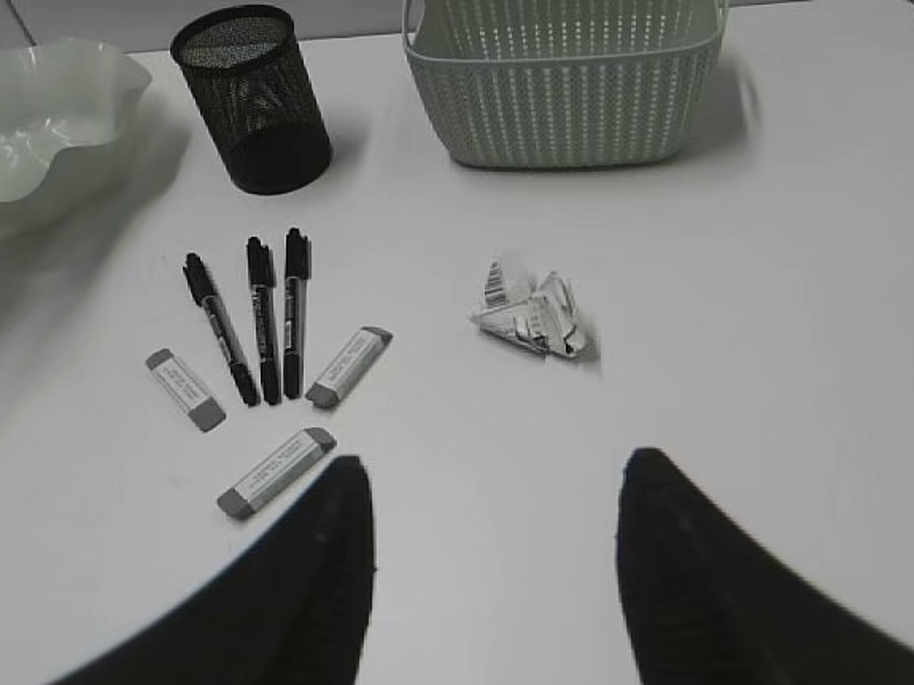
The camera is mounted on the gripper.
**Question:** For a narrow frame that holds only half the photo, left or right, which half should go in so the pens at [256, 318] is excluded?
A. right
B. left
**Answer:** A

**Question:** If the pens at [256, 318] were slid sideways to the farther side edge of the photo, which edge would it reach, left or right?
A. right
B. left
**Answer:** A

